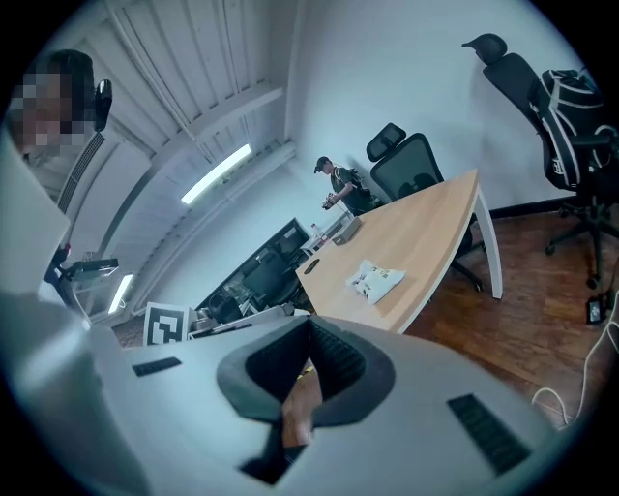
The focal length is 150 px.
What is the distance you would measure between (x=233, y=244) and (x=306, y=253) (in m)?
1.72

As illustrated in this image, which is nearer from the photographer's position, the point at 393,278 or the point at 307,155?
the point at 393,278

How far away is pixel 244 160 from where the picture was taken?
2.82 metres

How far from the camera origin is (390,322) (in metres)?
0.25

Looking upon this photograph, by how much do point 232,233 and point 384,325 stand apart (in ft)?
11.48

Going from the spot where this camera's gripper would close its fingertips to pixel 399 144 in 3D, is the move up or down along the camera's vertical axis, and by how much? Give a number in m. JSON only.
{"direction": "up", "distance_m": 0.808}

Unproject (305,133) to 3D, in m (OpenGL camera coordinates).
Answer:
(-0.068, 1.934, -2.146)

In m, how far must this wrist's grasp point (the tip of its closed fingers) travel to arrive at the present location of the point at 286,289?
2.20

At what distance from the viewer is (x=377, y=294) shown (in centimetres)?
31.5

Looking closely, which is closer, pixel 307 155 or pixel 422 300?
pixel 422 300

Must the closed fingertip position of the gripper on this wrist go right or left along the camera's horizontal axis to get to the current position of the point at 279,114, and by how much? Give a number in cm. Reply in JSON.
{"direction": "left", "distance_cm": 51.2}

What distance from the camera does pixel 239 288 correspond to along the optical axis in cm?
323.2

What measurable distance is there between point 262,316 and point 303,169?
3.48m

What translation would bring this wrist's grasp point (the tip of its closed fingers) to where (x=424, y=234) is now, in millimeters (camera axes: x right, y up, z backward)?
(355, 86, -269)

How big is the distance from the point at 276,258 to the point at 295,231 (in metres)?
0.93

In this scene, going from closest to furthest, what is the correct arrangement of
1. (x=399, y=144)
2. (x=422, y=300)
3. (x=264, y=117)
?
(x=422, y=300) < (x=399, y=144) < (x=264, y=117)

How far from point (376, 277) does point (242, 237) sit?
333.7 cm

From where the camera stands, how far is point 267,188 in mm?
3205

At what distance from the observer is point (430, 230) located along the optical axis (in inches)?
14.37

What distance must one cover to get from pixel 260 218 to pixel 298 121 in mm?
2119

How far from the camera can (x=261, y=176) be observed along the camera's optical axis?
2.76 m

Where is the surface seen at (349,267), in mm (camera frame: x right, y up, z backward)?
(171, -93, -599)

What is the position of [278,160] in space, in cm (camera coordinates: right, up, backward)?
(-62.7, 172.8, -267.4)

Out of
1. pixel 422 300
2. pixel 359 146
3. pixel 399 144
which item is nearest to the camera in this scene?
pixel 422 300

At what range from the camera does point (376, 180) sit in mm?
1147

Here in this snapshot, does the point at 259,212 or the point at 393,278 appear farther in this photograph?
the point at 259,212

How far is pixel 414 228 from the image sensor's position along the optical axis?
448mm
